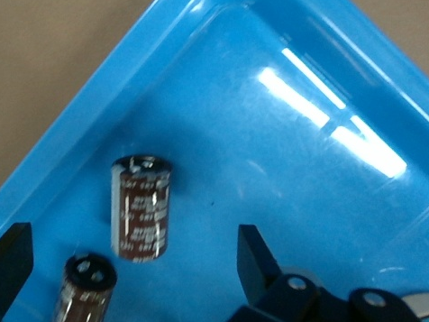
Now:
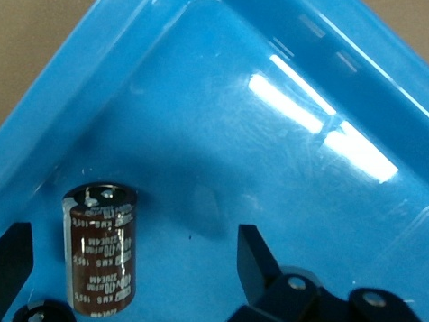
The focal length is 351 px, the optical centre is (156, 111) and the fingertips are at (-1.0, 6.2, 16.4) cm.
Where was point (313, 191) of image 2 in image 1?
[320, 170]
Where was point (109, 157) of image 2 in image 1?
[149, 133]
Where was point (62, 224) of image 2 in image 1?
[110, 186]
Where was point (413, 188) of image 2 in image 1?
[421, 182]
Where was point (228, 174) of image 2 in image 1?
[247, 150]
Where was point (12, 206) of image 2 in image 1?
[70, 171]
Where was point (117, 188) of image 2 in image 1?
[156, 159]
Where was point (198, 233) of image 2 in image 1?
[219, 200]
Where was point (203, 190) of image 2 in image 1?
[225, 163]
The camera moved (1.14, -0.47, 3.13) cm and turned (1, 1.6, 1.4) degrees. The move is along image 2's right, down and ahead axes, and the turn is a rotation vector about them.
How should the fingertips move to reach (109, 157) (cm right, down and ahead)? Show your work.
Match in image 1: (149, 133)
Lens distortion: small
Without the rotation = (149, 133) rotated by (-1, -1.6, -1.4) degrees = (140, 139)
Shift in x = 140 - 109 = 31 px
Pixels from centre = 140 - 156 = -16 px
Depth = (focal length * move right - pixels from centre * move ahead) / shift = (351 * 1.14 - (-16) * 3.13) / 31 = (400.14 - (-50.08)) / 31 = 450.22 / 31 = 14.5 cm
Right of the camera = (x - centre x) * depth / focal length = (109 - 156) * 14.5 / 351 = -1.9 cm
Down from the camera = (y - centre y) * depth / focal length = (157 - 111) * 14.5 / 351 = 1.9 cm
Offset = (right, down, depth) - fingertips = (-1.9, 1.9, 14.5) - (-1.0, 6.2, 16.4) = (-0.9, -4.3, -1.9) cm
Between the fingers? no
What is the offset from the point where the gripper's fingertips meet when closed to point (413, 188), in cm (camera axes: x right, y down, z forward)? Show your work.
Match in image 1: (421, 182)
Lens distortion: small
Without the rotation = (421, 182) rotated by (-1, -1.6, -1.4) degrees = (408, 181)
Shift in y = 181 - 188 = -7 px, too small to triangulate
Estimated depth ≈ 15.5 cm
Right of the camera ≈ 11.5 cm
Down from the camera ≈ 3.4 cm
Offset = (right, down, depth) - fingertips = (11.5, 3.4, 15.5) - (-1.0, 6.2, 16.4) = (12.5, -2.8, -0.9) cm
Between the fingers? no
